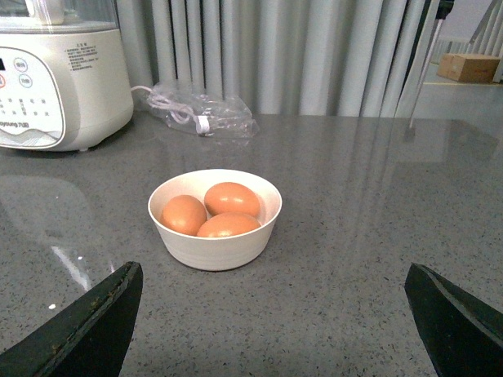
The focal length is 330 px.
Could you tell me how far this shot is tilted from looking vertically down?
62°
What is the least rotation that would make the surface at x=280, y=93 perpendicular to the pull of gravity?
87°
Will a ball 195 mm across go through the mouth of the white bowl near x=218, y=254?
No
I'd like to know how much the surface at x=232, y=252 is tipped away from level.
73°
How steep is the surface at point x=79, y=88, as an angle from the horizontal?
90°
